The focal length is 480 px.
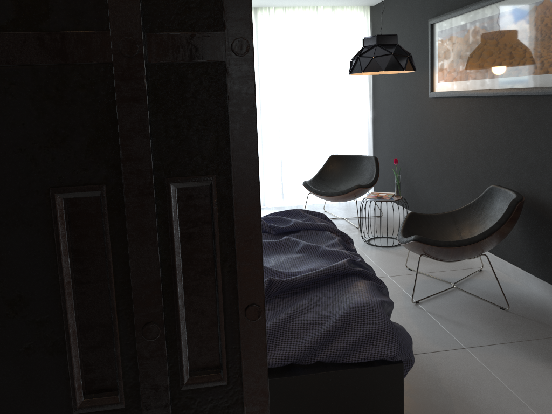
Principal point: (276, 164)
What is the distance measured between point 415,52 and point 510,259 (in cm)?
231

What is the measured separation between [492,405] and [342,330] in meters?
0.83

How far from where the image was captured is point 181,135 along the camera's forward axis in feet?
1.91

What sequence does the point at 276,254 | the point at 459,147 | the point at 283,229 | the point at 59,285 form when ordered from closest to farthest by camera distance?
the point at 59,285
the point at 276,254
the point at 283,229
the point at 459,147

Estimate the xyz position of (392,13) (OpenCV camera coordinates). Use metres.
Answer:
(1.32, -1.72, 5.40)

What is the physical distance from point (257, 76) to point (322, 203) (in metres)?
1.83

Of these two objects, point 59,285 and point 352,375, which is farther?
point 352,375

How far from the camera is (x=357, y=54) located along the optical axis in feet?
14.0

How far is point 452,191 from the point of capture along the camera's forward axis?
4313mm

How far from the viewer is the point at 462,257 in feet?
10.1

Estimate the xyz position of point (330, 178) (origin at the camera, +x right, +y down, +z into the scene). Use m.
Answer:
(0.64, 0.17, 5.60)

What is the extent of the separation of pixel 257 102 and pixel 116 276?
5.48m

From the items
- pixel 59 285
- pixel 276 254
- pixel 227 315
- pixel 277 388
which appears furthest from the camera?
pixel 276 254

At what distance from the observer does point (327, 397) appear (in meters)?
1.83

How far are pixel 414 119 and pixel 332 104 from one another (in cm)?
134

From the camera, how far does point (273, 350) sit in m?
1.84

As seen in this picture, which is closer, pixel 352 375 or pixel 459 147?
pixel 352 375

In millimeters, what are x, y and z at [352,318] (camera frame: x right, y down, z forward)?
(307, 621, 1916)

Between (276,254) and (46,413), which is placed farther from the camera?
(276,254)

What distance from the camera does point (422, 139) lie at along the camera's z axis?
4828 millimetres

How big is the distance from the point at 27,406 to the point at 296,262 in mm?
1960

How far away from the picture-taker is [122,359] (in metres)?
0.58

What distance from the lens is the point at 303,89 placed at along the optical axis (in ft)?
19.8
